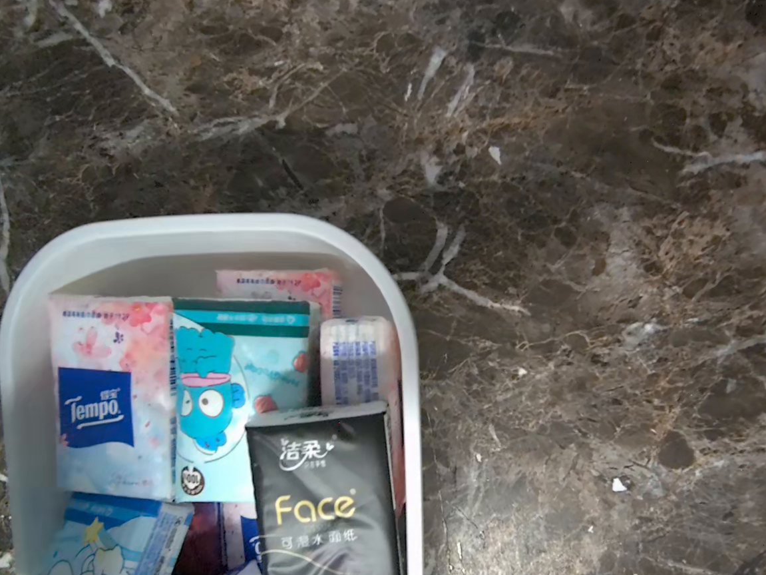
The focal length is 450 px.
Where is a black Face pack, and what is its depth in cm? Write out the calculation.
Location: (321, 450)
Endpoints: (257, 515), (393, 501)
Size in pixels = √((393 − 257)² + (515 − 501)²) = 137 px
True size ≈ 4.6 cm
Distance = focal length × true size ÷ size in pixels = 450 × 4.6 ÷ 137 = 15.1 cm
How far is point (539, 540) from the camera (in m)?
0.222
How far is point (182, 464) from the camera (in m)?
0.174
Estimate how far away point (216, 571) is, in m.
0.214
